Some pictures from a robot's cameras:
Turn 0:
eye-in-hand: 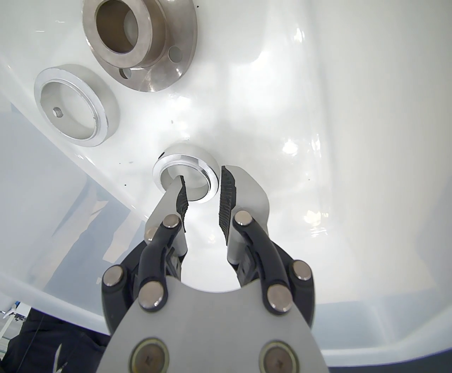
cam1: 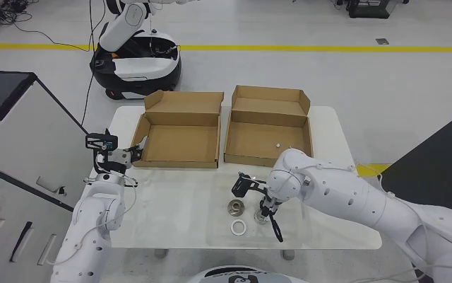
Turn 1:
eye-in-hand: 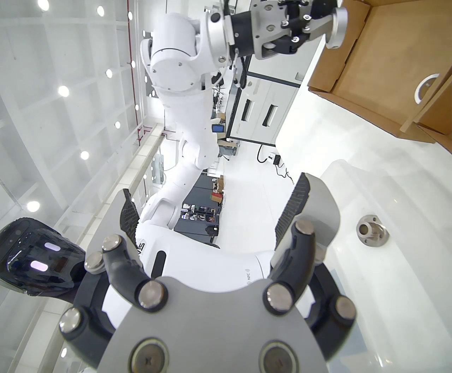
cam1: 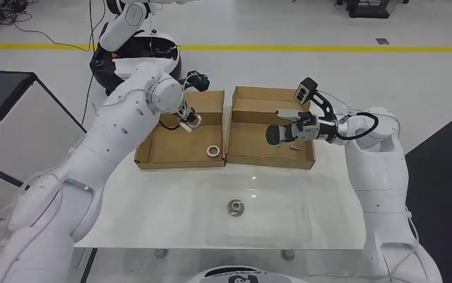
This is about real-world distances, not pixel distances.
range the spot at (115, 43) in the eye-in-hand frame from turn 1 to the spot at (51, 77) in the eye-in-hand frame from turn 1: 240 cm
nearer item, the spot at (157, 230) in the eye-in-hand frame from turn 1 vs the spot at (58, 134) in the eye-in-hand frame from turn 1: The spot at (157, 230) in the eye-in-hand frame from turn 1
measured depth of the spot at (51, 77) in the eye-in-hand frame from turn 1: 332 cm
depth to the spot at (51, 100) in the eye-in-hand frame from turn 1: 342 cm
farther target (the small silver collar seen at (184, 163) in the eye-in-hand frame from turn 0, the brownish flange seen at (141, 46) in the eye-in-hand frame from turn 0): The small silver collar
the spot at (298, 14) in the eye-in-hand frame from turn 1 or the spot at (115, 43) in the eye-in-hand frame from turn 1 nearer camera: The spot at (298, 14) in the eye-in-hand frame from turn 1
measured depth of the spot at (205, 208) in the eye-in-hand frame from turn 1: 553 cm
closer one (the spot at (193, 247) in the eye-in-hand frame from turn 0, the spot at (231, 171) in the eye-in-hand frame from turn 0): The spot at (231, 171) in the eye-in-hand frame from turn 0
